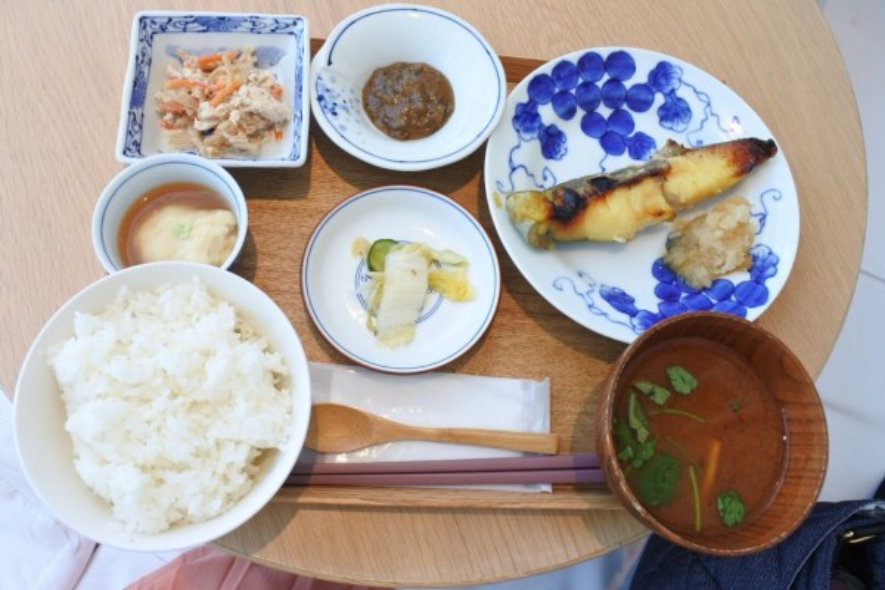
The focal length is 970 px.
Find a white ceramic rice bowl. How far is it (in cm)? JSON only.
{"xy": [52, 415], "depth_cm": 43.1}
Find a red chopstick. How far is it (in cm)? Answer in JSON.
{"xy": [457, 471], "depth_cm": 46.9}
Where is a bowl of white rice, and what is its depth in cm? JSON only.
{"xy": [161, 406], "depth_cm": 42.9}
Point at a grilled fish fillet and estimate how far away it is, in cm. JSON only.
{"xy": [633, 193], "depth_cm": 53.0}
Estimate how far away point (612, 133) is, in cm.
56.9
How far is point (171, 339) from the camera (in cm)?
44.3
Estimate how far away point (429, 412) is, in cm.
48.7
